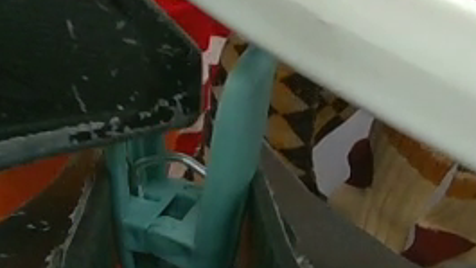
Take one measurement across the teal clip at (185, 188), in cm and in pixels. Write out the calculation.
Actual span ≈ 2.3 cm
Edges: (107, 169), (243, 203)
Apparent span = √((243 − 107)² + (203 − 169)²) = 140 px
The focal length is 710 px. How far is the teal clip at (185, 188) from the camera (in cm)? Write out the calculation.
Distance from the camera = focal length × actual span / apparent span = 710 × 2.3 / 140 = 11.7 cm
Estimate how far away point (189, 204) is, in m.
0.12
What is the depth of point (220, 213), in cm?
11.5
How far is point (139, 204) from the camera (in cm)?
12.2
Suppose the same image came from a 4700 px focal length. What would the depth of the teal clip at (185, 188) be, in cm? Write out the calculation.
Distance from the camera = focal length × actual span / apparent span = 4700 × 2.3 / 140 = 77.2 cm
